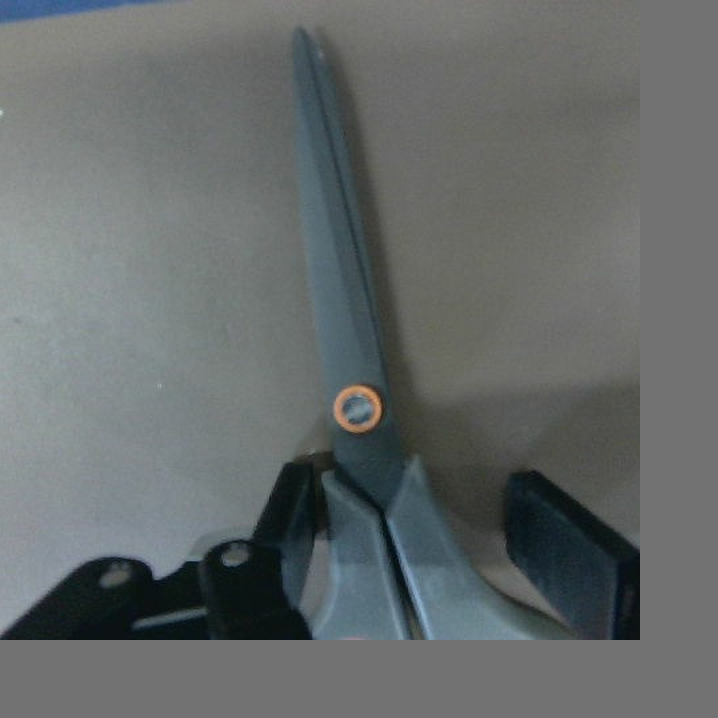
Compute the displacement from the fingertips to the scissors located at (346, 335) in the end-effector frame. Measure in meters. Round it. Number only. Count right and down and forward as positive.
(-0.02, -0.06, -0.02)
